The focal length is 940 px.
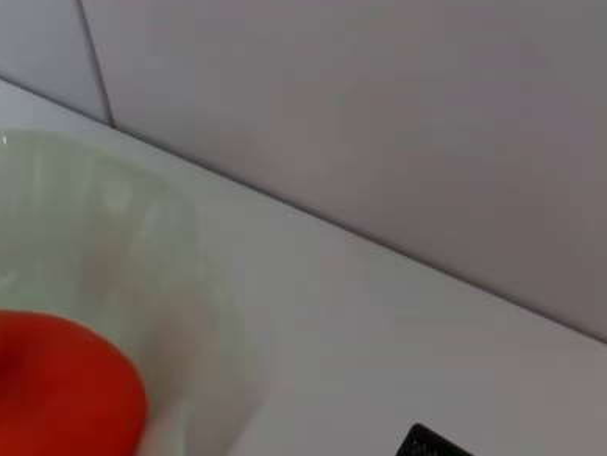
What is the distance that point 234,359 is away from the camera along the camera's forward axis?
1.280 feet

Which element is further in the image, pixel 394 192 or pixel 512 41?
pixel 394 192

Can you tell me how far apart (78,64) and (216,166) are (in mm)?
83

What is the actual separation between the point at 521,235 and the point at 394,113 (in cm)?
7.0

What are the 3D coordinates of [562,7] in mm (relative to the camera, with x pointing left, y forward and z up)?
(-76, 277, 65)

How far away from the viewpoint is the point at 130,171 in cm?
38.6

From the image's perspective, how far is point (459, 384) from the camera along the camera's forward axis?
14.96 inches

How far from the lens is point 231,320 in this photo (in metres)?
0.40

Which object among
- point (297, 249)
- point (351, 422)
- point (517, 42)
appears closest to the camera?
point (517, 42)

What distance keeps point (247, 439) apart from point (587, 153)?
6.55 inches

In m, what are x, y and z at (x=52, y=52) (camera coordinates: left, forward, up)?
(0.123, 0.459, 0.086)

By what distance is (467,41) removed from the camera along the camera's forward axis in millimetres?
307

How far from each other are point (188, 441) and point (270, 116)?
0.14m

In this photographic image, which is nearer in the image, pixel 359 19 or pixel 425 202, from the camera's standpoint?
pixel 359 19

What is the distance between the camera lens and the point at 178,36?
39.2 centimetres

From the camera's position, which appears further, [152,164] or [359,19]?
[152,164]

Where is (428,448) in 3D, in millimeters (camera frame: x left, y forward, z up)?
(-33, 250, -58)

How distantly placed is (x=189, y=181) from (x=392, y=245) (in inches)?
4.05

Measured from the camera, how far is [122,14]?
0.40 m

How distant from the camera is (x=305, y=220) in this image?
433 millimetres

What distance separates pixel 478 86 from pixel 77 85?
229 millimetres

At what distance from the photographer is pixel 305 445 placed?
367 mm

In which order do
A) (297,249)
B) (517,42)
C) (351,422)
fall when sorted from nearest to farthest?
1. (517,42)
2. (351,422)
3. (297,249)
